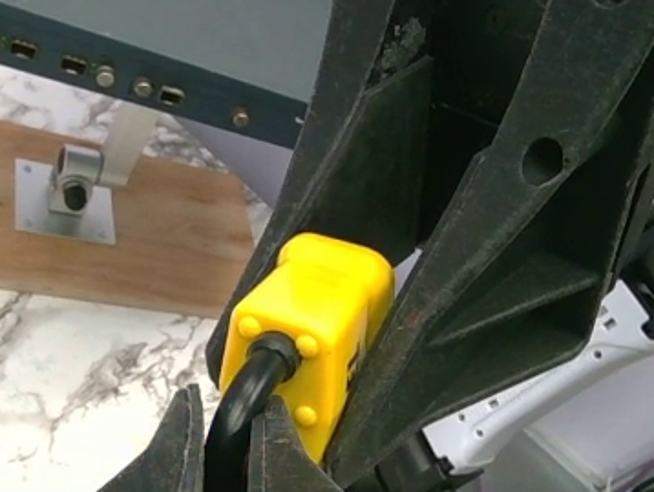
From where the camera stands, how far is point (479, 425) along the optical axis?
56.7cm

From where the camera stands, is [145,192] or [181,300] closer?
[181,300]

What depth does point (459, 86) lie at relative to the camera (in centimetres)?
18.5

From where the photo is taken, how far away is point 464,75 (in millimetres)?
183

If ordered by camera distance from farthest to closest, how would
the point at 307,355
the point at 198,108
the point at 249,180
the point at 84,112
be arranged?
the point at 249,180
the point at 84,112
the point at 198,108
the point at 307,355

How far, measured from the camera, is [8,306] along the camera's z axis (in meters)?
0.627

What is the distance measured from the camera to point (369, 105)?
174 mm

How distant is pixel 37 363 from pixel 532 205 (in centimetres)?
55.6

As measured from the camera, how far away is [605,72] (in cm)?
13.7

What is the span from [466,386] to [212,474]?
77 mm

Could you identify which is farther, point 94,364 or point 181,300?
point 181,300

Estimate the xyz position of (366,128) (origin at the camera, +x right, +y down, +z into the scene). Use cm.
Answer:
(0.9, -2.7, 17.6)

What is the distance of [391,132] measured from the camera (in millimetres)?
185

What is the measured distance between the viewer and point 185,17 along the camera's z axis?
482mm

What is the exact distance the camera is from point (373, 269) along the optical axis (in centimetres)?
15.9

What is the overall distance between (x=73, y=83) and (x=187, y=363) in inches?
12.97

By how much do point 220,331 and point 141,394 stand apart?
0.504 metres

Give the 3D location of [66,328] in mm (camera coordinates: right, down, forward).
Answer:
(-242, 76, 644)

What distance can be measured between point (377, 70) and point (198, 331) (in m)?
0.585

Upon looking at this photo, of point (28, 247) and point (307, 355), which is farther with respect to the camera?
point (28, 247)

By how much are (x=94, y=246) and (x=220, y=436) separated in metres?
0.624

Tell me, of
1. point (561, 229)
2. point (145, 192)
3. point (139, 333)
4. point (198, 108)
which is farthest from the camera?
point (145, 192)

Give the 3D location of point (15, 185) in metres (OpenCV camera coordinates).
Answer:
(-0.315, -0.061, 0.709)
